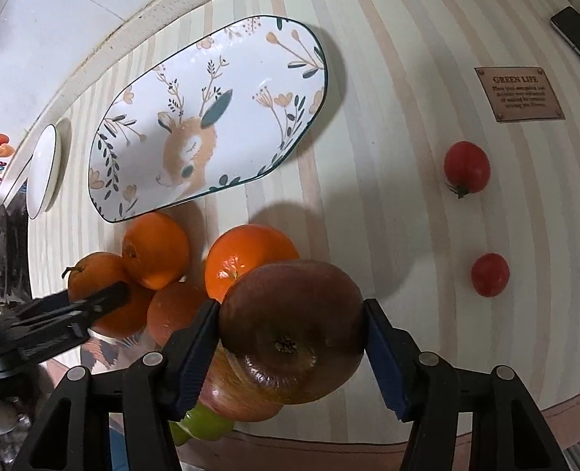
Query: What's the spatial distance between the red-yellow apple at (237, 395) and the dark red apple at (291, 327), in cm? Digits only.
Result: 8.8
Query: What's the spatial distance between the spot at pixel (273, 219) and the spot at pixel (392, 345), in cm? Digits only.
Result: 14.0
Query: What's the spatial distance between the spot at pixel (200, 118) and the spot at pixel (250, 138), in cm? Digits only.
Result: 6.1
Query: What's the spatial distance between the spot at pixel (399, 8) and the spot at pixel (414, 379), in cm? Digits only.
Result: 26.6
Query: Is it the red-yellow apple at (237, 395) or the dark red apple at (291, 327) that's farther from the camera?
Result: red-yellow apple
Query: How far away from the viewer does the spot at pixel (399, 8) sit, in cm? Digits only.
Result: 16.8
